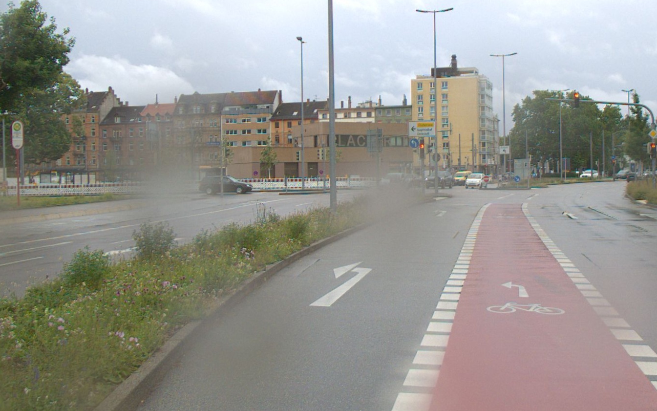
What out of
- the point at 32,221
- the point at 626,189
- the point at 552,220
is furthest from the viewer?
the point at 626,189

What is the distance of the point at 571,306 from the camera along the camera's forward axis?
938cm

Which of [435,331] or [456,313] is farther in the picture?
[456,313]

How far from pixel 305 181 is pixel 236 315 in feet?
222

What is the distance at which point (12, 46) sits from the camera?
38.4 meters

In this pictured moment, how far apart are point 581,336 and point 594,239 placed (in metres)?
12.2

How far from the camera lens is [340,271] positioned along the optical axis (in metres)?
12.4

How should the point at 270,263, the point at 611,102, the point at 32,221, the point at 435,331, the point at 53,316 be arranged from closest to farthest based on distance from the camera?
1. the point at 53,316
2. the point at 435,331
3. the point at 270,263
4. the point at 32,221
5. the point at 611,102

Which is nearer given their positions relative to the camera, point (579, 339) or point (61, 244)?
point (579, 339)

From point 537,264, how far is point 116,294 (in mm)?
7880

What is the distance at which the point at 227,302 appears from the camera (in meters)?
8.90

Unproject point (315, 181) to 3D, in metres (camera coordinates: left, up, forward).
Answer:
(1.24, 2.25, 76.77)

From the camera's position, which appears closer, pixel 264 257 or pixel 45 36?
pixel 264 257

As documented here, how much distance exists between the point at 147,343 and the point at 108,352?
61 cm

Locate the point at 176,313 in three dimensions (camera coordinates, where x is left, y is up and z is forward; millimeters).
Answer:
(1430, -968, 7582)

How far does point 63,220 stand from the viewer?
3118 centimetres

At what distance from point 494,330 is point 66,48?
1443 inches

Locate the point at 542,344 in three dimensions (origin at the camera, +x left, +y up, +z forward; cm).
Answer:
(-193, -120, 704)

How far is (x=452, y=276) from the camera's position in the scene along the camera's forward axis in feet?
39.6

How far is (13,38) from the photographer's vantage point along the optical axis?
38.2 metres

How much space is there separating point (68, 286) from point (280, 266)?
3.65 meters

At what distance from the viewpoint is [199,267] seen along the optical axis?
11.0m

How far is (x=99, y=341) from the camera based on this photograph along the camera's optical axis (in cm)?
609
